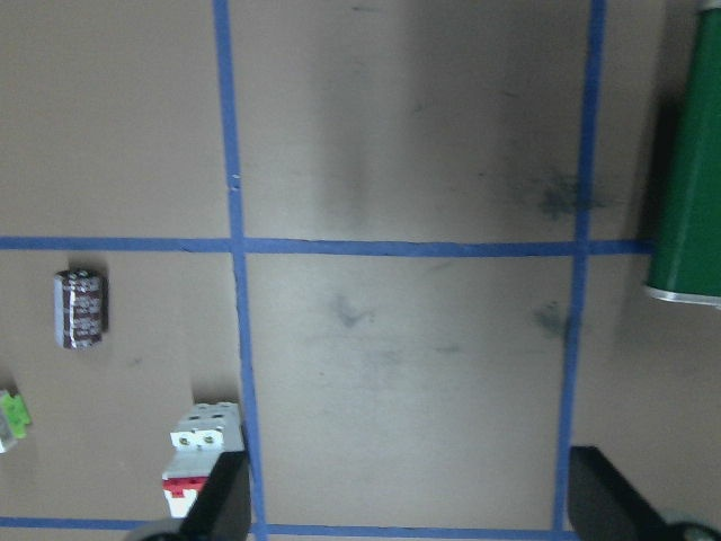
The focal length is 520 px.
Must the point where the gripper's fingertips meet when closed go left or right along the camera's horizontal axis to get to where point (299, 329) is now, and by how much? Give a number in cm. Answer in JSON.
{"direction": "left", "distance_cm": 6.1}

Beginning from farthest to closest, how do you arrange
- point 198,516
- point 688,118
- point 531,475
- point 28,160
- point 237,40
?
point 531,475 > point 28,160 > point 237,40 > point 688,118 > point 198,516

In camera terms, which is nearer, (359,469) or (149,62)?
(149,62)

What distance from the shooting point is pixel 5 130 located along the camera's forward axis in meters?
0.357

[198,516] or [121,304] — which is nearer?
[198,516]

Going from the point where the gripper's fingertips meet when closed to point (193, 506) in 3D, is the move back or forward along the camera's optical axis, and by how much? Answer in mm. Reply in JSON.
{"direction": "back", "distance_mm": 44}

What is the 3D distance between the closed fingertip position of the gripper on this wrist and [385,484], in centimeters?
27.9

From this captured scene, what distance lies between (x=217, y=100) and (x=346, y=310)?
169mm

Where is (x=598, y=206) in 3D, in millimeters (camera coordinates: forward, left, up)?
(355, -159, 43)

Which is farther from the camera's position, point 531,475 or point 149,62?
point 531,475

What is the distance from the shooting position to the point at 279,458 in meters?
0.413

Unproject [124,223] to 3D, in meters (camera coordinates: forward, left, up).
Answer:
(0.371, 0.171, 0.033)

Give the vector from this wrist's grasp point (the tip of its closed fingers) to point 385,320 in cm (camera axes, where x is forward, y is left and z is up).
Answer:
(22.2, -0.3, 2.1)

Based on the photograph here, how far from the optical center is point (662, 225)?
296 millimetres

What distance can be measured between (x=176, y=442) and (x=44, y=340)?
134 mm

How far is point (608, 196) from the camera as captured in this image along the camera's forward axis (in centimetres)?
35.3

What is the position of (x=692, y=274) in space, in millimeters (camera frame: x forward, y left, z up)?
(294, -185, -3)

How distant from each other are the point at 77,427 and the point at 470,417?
1.016 feet

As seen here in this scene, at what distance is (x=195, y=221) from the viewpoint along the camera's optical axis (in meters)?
0.369

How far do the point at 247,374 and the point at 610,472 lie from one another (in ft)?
1.015

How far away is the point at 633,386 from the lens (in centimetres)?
39.0

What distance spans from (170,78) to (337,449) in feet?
0.971

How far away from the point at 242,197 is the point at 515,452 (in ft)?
0.928

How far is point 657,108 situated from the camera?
0.337 m

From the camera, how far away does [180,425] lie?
0.372 meters

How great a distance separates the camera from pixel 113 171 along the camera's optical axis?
1.187ft

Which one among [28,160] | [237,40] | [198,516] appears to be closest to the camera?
[198,516]
